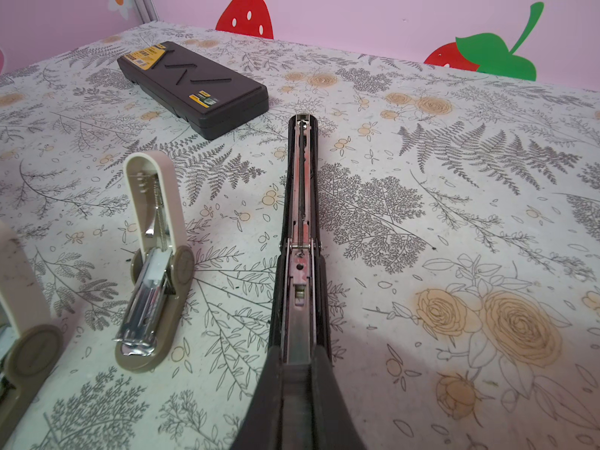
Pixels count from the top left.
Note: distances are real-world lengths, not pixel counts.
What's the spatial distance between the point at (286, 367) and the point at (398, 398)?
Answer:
77 mm
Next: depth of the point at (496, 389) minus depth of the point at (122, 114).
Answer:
-184 mm
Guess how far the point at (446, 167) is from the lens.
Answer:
228 mm
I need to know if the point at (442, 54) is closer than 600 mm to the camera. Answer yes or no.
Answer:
yes
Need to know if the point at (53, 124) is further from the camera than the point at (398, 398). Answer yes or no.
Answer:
yes
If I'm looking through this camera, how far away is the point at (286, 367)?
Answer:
83 mm
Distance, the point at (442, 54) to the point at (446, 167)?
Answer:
263 mm
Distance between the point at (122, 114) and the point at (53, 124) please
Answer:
79 mm
